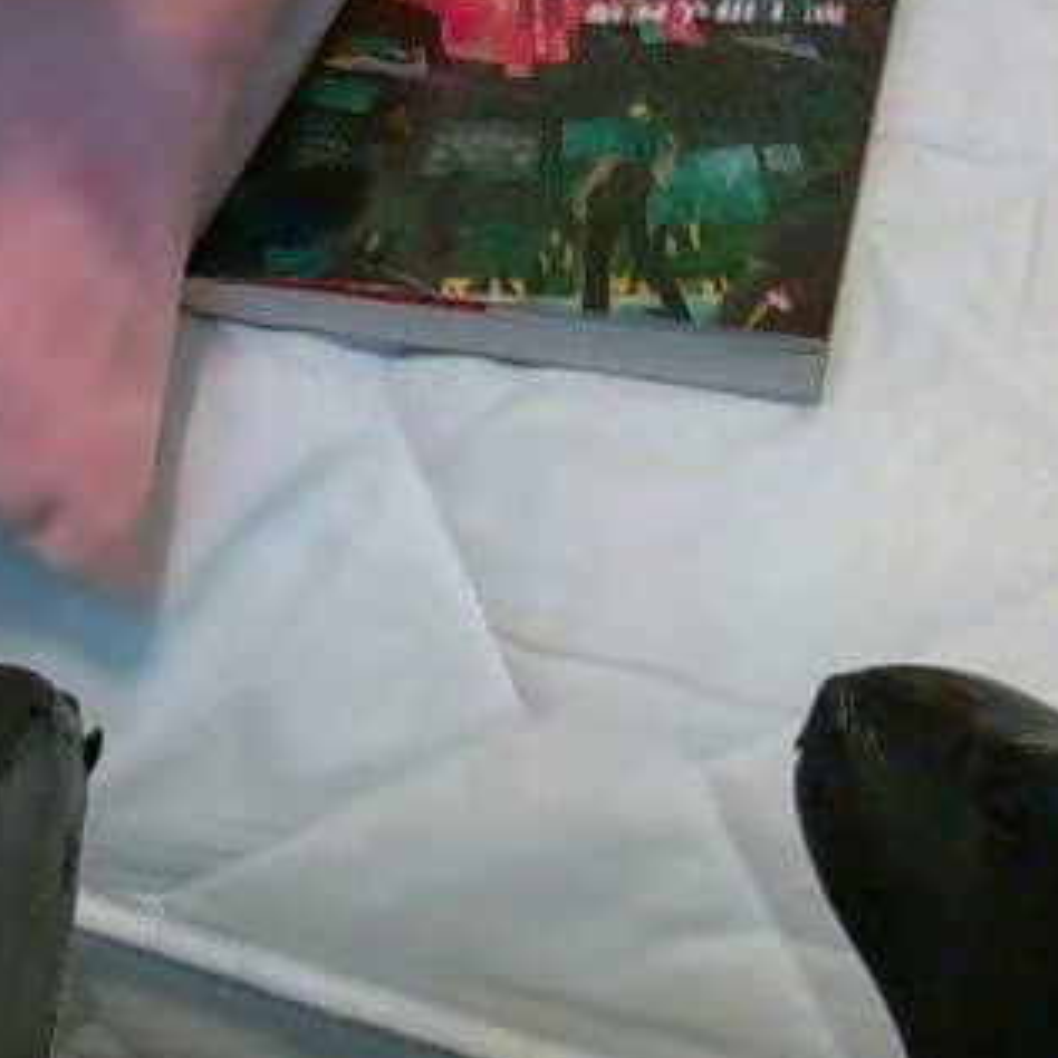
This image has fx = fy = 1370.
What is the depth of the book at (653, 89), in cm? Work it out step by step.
Real size ≈ 13.4 cm
Opposite edges: (320, 47), (871, 118)
Size in pixels = √((871 - 320)² + (118 - 47)²) = 556 px
Depth = focal length · real size / size in pixels = 1370 · 13.4 / 556 = 33.0 cm
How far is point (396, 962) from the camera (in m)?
0.265
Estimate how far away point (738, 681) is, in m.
0.247
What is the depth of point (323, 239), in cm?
30.5
